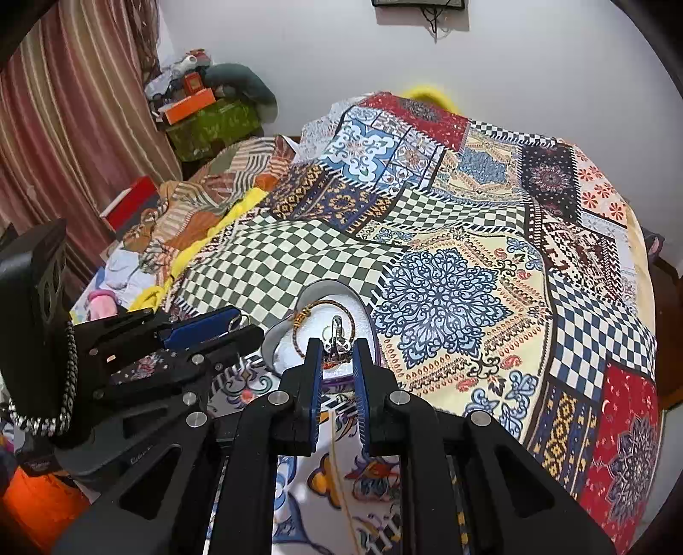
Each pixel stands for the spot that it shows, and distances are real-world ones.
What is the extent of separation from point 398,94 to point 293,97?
61.2cm

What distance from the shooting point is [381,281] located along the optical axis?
0.854 ft

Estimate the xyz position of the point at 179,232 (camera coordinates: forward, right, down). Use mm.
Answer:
(657, -440, -145)

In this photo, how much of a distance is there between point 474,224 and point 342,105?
0.43 meters

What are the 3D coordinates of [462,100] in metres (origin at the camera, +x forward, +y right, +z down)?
(0.889, 0.595, -0.833)

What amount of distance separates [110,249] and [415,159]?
129.7 centimetres

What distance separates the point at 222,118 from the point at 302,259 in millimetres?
1373

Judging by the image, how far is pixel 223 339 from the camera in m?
0.14

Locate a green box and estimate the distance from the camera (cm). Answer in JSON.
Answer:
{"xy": [214, 124], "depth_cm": 114.5}

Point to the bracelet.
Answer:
(325, 304)

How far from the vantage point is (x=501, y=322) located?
190 millimetres

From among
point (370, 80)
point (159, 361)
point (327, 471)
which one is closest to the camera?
point (327, 471)

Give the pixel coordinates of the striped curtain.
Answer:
[64,107]

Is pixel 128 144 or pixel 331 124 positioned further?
pixel 128 144

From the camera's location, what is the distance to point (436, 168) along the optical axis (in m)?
0.43

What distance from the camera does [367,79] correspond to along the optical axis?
1005 mm

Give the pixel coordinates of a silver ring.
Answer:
(337, 333)

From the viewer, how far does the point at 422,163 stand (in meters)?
0.42

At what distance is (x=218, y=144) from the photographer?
3.270 feet

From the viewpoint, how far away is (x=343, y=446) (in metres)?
0.15

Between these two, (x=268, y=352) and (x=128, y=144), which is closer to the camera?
(x=268, y=352)
